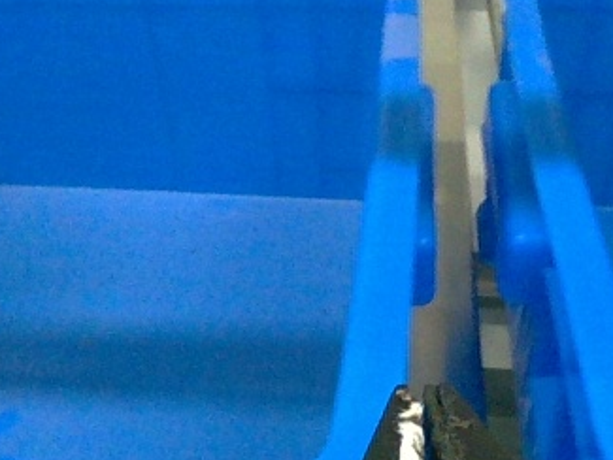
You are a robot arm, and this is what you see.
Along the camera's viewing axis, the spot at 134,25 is 0.411 m out.
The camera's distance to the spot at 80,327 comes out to 0.417 m.
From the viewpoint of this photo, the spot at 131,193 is 0.488 m away.
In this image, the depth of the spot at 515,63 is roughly 0.286 m.
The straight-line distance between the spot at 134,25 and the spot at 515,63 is 0.216 m.
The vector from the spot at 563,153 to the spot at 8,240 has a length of 0.349 m.
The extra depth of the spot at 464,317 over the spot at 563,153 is 0.142 m.
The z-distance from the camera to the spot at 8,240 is 0.466 m.
